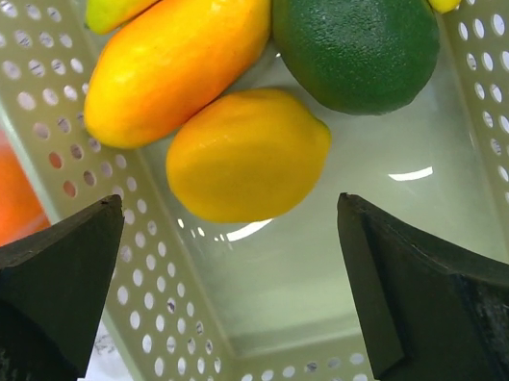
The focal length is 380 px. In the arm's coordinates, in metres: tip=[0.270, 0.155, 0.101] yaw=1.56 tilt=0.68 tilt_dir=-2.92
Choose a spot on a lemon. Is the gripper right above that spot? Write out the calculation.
Lemon: pixel (246, 159)
Spot straight below the gripper: (243, 188)
Error right in the image ≈ 0.002 m
Error up in the image ≈ 0.013 m
Image right, in the arm's axes = (cos(yaw), sin(yaw)) = (cos(1.56), sin(1.56)) = (0.011, 1.000)
Image up, in the arm's axes = (-sin(yaw), cos(yaw)) = (-1.000, 0.011)
Move = error right · image right + error up · image up = 0.002 · (0.011, 1.000) + 0.013 · (-1.000, 0.011) = (-0.013, 0.002) m
Goal = tip + move = (0.270, 0.155) + (-0.013, 0.002) = (0.257, 0.157) m
Length of the move = √((-0.013)² + 0.002²) = 0.013 m
Lined up (within 0.02 m)? 0.013 < 0.02, so yes
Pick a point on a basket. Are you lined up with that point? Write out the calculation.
Basket: pixel (246, 303)
Spot straight below the gripper: (243, 188)
Error right in the image ≈ -0.012 m
Error up in the image ≈ -0.101 m
Image right, in the arm's axes = (cos(yaw), sin(yaw)) = (cos(1.56), sin(1.56)) = (0.011, 1.000)
Image up, in the arm's axes = (-sin(yaw), cos(yaw)) = (-1.000, 0.011)
Move = error right · image right + error up · image up = -0.012 · (0.011, 1.000) + (-0.101) · (-1.000, 0.011) = (0.101, -0.013) m
Goal = tip + move = (0.270, 0.155) + (0.101, -0.013) = (0.371, 0.142) m
Length of the move = √(0.101² + (-0.013)²) = 0.102 m
Lined up (within 0.02 m)? 0.102 ≥ 0.02, so no
